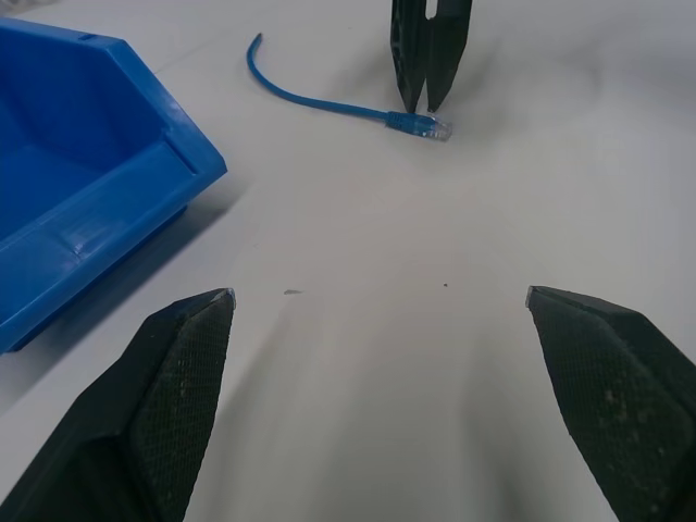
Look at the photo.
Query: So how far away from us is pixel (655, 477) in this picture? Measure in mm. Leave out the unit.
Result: 61
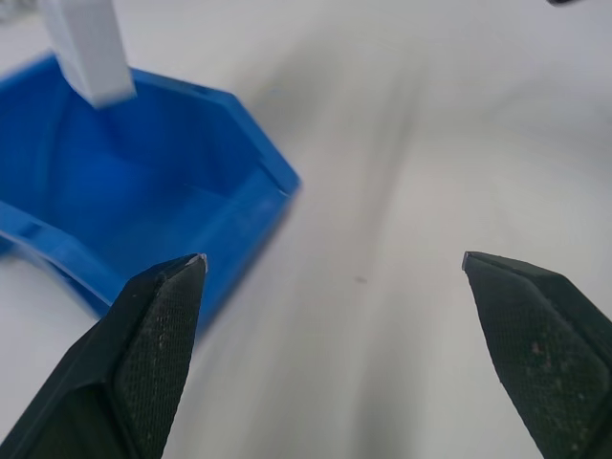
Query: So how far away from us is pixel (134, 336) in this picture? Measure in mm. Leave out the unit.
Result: 62
